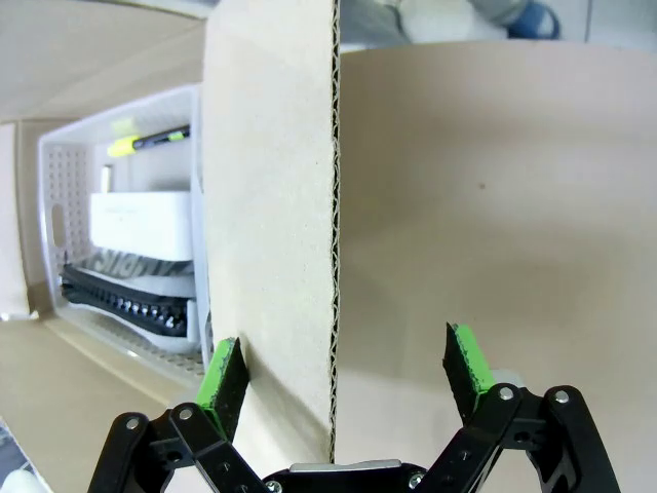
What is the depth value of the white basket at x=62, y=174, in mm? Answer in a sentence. Along the camera's viewing axis, the white basket at x=62, y=174 is 392 millimetres out.
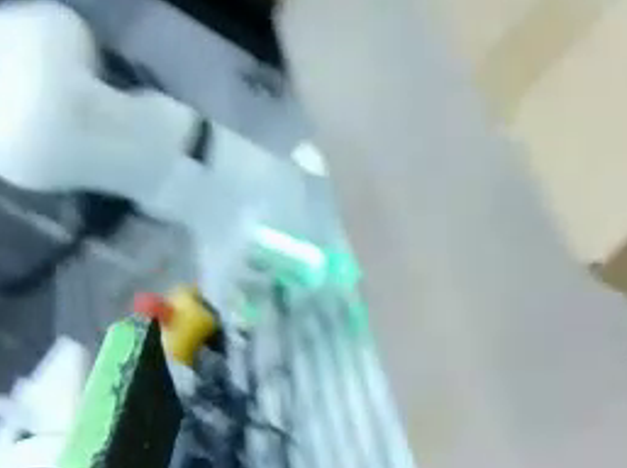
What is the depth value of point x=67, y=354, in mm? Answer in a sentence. Along the camera's viewing axis, point x=67, y=354 is 1166 millimetres out.
